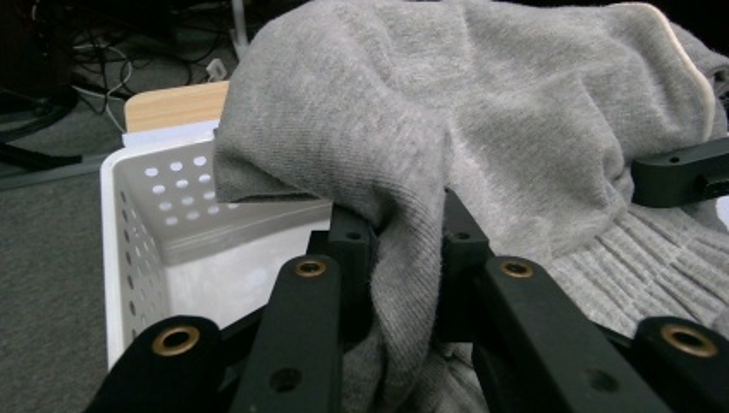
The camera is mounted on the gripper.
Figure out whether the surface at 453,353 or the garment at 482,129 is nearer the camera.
The surface at 453,353.

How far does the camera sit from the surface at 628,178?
14.8 cm.

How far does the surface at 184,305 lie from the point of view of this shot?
25.6 cm.

